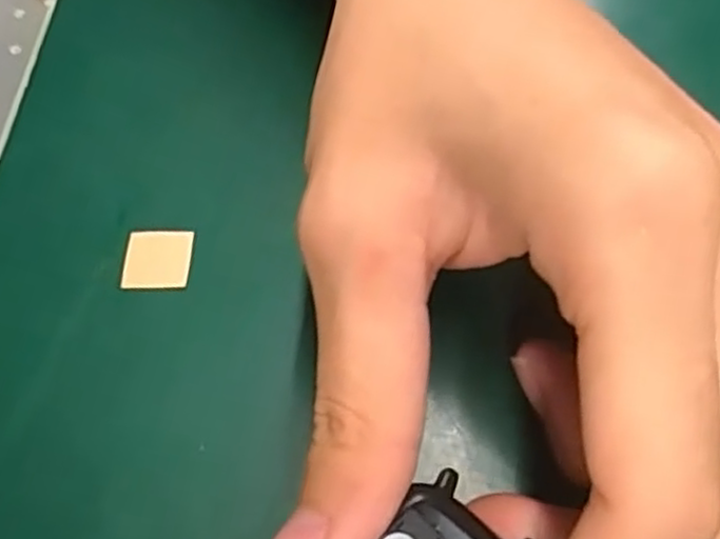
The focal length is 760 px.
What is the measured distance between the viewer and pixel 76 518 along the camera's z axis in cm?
16.2

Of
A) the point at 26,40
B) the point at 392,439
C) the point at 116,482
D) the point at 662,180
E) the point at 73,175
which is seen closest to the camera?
the point at 662,180

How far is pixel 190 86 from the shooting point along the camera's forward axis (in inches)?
8.05

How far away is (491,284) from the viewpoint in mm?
162

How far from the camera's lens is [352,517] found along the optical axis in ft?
0.399

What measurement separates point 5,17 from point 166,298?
1263 mm

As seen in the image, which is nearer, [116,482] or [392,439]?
[392,439]

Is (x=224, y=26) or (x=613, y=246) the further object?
(x=224, y=26)

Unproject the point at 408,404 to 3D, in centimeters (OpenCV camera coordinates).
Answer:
(0.8, 2.3, 12.7)

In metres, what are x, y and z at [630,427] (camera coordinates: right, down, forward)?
(0.040, 0.023, 0.109)

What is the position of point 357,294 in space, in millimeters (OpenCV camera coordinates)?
(0, 4, 131)

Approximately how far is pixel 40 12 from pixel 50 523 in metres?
1.270

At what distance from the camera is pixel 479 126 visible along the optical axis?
0.125m

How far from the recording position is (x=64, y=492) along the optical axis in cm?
16.4

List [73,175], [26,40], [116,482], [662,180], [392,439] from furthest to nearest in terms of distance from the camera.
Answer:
[26,40], [73,175], [116,482], [392,439], [662,180]

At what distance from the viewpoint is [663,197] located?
0.104 m

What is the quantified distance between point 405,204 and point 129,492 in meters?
0.087

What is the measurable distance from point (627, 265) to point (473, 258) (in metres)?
0.035

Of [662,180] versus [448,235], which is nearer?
[662,180]

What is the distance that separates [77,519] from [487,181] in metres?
0.111

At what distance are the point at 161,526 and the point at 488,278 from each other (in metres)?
0.086

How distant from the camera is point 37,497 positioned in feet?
0.537

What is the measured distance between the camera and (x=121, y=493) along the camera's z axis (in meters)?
0.164
